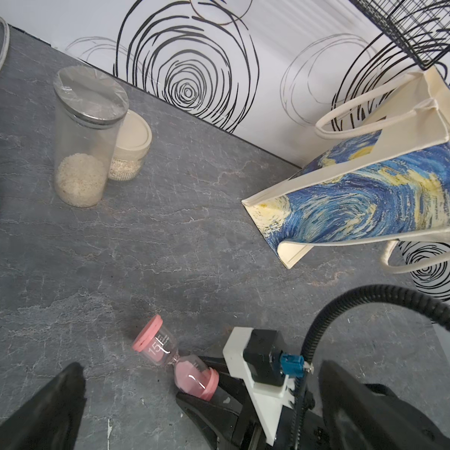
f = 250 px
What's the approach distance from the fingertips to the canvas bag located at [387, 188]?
About 29.5 cm along the axis.

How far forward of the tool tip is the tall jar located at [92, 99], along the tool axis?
The tall jar located at [92, 99]: 20.9 cm.

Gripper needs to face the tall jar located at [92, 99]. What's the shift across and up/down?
Just 10.6 cm to the left and 8.2 cm up.

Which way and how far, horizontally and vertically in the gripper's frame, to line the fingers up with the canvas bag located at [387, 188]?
The in-plane displacement from the gripper axis to the canvas bag located at [387, 188] amounts to 27.7 cm to the right and 3.2 cm down.

